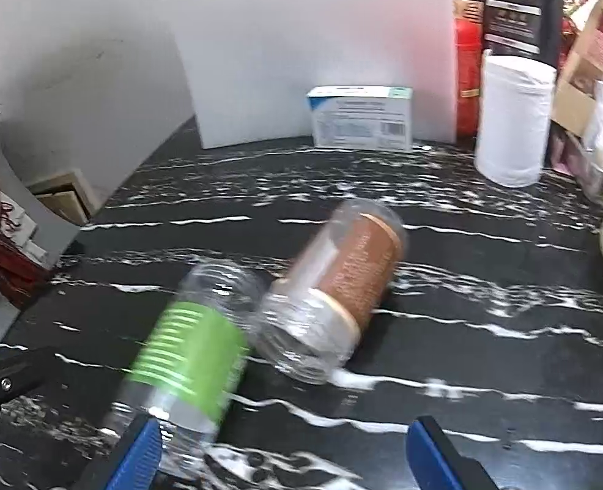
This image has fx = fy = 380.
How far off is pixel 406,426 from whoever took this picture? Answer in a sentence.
It's about 195mm away.
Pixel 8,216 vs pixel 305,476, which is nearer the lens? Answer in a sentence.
Pixel 305,476 is closer.
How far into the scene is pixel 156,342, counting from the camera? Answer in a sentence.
The camera is 196mm from pixel 156,342.
